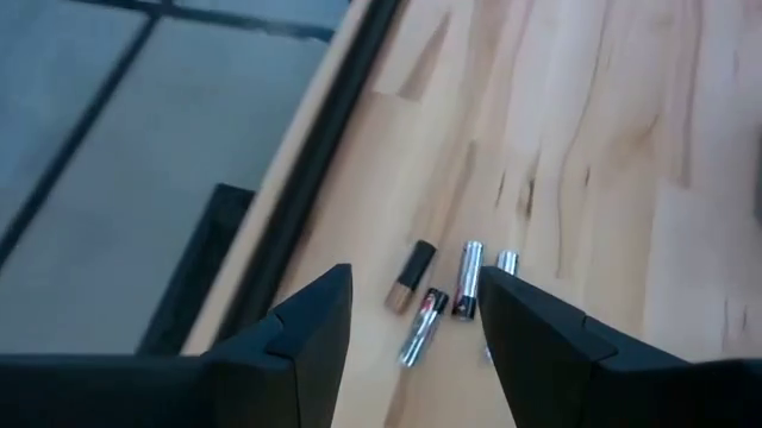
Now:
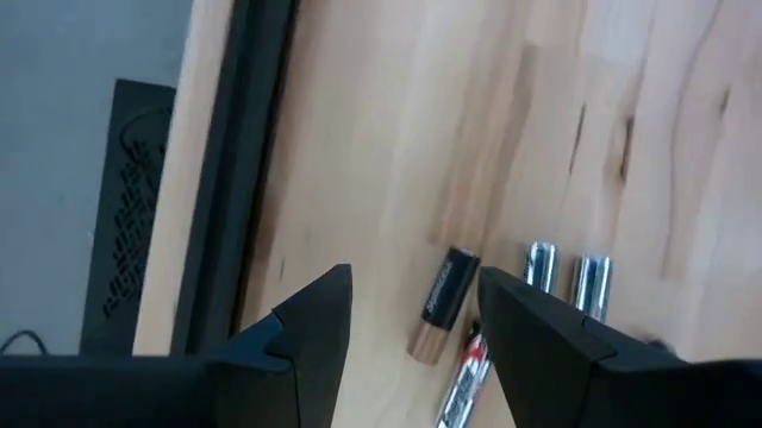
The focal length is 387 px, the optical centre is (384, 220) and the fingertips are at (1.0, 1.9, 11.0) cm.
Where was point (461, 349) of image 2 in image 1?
[420, 306]
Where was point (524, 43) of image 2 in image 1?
[470, 140]
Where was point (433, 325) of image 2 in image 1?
[402, 285]
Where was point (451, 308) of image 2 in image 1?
[415, 274]
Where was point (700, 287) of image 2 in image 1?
[584, 281]
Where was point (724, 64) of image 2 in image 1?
[585, 155]
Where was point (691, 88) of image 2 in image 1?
[567, 166]
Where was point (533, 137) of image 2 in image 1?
[474, 186]
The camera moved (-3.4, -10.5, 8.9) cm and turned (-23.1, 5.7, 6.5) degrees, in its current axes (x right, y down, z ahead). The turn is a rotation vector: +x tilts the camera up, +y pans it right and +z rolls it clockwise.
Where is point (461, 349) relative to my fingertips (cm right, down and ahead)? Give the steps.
Same point in image 1: (420, 306)
Lens distortion: small
Without the rotation = (420, 306) rotated by (23.1, -5.7, -6.5) degrees = (381, 146)
Parallax in y = 146 − 349 = -203 px
Pixels from centre = 146 − 220 = -74 px
Depth = (focal length × move down − pixels from centre × move ahead) / parallax = (387 × (-10.5) − (-74) × 8.9) / (-203) = (-4063.5 − (-658.6)) / (-203) = -3404.9 / (-203) = 16.8 cm
Right of the camera = (x − centre x) × depth / focal length = (461 − 384) × 16.8 / 387 = 3.3 cm
Down from the camera = (y − centre y) × depth / focal length = (349 − 220) × 16.8 / 387 = 5.6 cm
Offset = (right, down, depth) − fingertips = (3.3, 5.6, 16.8) − (1.0, 1.9, 11.0) = (2.3, 3.7, 5.8) cm
Is that point where the fingertips would close? no
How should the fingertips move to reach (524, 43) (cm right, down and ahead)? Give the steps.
Same point in image 1: (470, 140)
Lens distortion: small
Without the rotation = (470, 140) rotated by (23.1, -5.7, -6.5) degrees = (421, -55)
Parallax in x = 421 − 524 = -103 px
Pixels from centre = 421 − 384 = 37 px
Depth = (focal length × move right − pixels from centre × move ahead) / parallax = (387 × (-3.4) − 37 × 8.9) / (-103) = (-1315.8 − 329.3) / (-103) = -1645.1 / (-103) = 16.0 cm
Right of the camera = (x − centre x) × depth / focal length = (524 − 384) × 16.0 / 387 = 5.8 cm
Down from the camera = (y − centre y) × depth / focal length = (43 − 220) × 16.0 / 387 = -7.3 cm
Offset = (right, down, depth) − fingertips = (5.8, -7.3, 16.0) − (1.0, 1.9, 11.0) = (4.8, -9.2, 5.0) cm
Is that point where the fingertips would close? no
